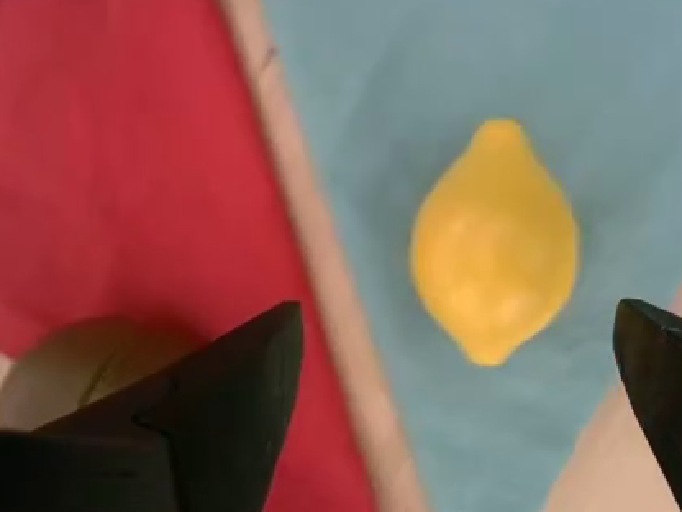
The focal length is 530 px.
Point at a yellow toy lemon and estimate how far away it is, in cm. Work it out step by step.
Position in the image: (495, 242)
Endpoints: (422, 304), (560, 185)
Span in pixels = √((560 − 422)² + (304 − 185)²) = 182 px
True span ≈ 4.6 cm
Depth = focal length × true span / span in pixels = 530 × 4.6 / 182 = 13.4 cm
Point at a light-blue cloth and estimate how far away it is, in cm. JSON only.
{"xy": [638, 77], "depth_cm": 14.6}
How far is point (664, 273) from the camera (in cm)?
15.4
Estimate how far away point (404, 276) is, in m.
0.17
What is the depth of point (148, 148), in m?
0.17
